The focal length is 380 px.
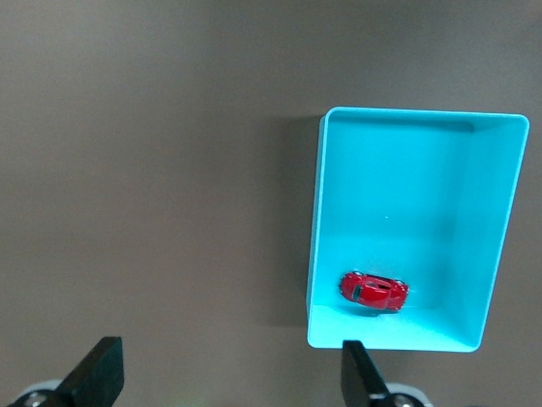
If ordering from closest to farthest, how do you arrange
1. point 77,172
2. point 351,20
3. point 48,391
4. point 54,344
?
1. point 48,391
2. point 351,20
3. point 77,172
4. point 54,344

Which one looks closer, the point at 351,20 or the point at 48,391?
the point at 48,391

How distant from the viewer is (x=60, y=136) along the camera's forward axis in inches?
20.80

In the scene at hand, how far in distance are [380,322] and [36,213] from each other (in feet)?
1.797

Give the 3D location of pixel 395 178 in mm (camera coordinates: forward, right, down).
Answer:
(556, 182, -36)

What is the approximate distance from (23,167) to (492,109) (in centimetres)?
67.9

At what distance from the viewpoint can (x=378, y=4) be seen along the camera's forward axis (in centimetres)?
49.9

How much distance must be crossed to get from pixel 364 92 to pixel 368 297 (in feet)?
0.968

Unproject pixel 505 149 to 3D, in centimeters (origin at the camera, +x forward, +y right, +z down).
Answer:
(48.5, 30.0, -6.8)

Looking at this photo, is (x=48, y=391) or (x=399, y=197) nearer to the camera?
(x=48, y=391)

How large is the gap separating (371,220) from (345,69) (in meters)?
0.221

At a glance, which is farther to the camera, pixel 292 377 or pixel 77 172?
pixel 292 377

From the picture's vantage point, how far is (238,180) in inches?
21.64

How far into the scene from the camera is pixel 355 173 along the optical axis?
21.78 inches

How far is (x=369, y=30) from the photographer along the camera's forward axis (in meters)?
0.506

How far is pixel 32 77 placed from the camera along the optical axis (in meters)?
0.509

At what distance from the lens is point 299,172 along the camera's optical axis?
548 mm

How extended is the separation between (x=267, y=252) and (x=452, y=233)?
284 mm

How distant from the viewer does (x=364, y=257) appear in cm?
58.5

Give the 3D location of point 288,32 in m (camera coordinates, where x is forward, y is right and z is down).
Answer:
(0.504, 0.024, -0.228)

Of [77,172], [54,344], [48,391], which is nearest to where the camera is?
[48,391]

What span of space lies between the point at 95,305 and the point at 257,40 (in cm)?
47.6

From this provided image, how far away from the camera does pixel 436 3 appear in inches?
19.70
